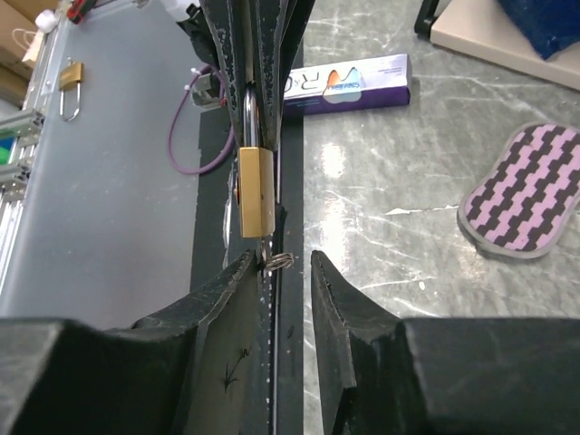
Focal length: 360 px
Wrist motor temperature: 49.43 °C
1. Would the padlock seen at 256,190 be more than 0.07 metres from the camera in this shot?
Yes
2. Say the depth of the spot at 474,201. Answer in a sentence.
It's roughly 0.371 metres from the lens.
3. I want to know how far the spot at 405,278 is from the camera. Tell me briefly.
Looks like 0.387 metres.
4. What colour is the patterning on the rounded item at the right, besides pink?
Black
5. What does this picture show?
A black robot gripper holds a brass-coloured object over a work surface, with a padlock, a purple and white box and a patterned pink and black item nearby.
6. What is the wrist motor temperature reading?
The wrist motor temperature is 49.43 °C.
